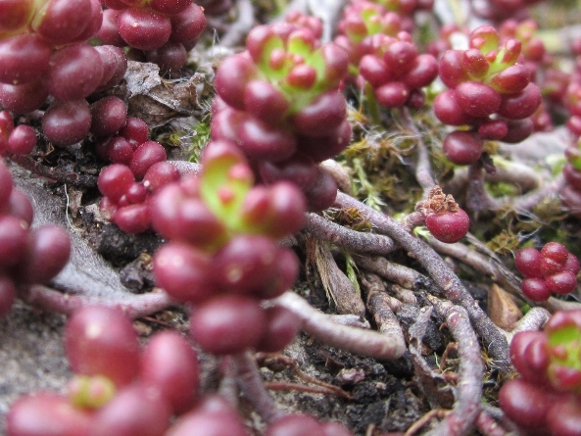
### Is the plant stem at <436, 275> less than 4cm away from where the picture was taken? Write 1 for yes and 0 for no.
0

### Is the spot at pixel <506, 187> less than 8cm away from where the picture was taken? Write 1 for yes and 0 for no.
0

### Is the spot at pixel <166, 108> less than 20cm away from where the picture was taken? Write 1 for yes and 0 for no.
1

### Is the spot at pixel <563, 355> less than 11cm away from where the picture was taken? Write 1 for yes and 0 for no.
1

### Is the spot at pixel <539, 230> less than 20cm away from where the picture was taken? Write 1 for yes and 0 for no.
1

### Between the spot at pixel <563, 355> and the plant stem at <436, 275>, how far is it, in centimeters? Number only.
2.0

